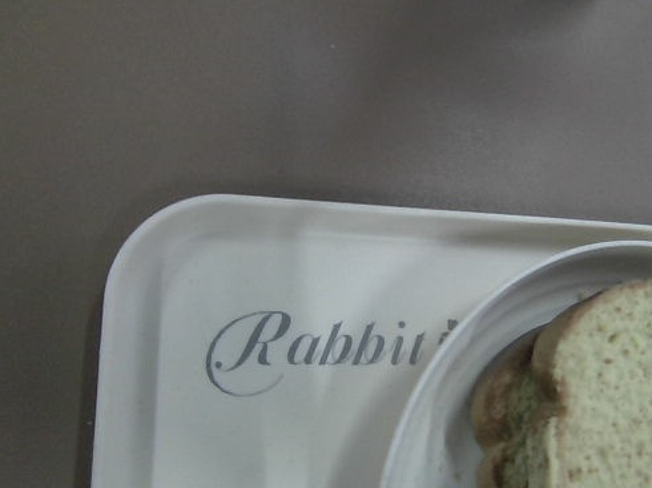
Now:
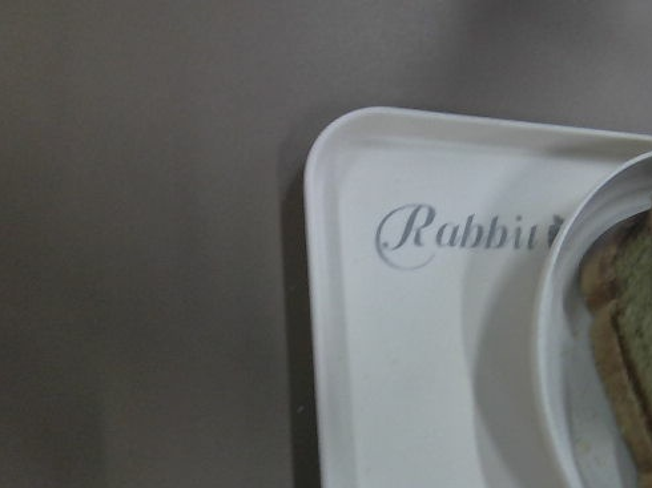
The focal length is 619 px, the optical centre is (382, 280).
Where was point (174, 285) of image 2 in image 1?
out of view
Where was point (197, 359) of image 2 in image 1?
out of view
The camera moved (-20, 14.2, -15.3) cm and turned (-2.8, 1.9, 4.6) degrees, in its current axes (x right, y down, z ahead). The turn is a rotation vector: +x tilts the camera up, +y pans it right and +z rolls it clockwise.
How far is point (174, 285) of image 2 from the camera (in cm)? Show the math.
Match in image 1: out of view, so can't triangulate
Depth: about 25.1 cm
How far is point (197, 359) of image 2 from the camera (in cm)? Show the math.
Match in image 1: out of view, so can't triangulate
Depth: about 24.8 cm
